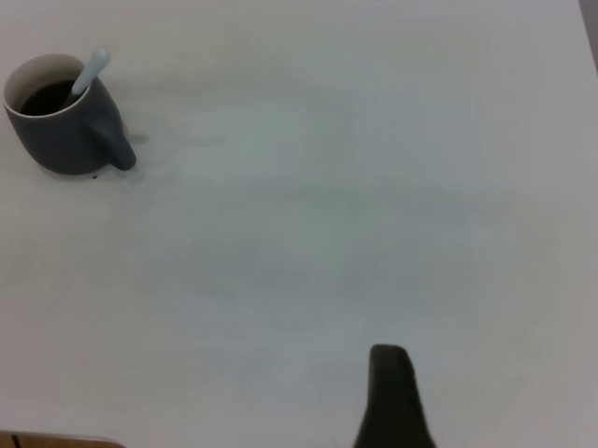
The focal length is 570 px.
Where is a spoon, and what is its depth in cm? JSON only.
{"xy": [92, 69], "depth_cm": 50.9}
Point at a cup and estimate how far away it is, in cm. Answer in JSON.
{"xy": [60, 140], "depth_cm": 53.4}
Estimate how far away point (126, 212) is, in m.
0.556
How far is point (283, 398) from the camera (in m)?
0.465
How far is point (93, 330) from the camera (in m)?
0.497
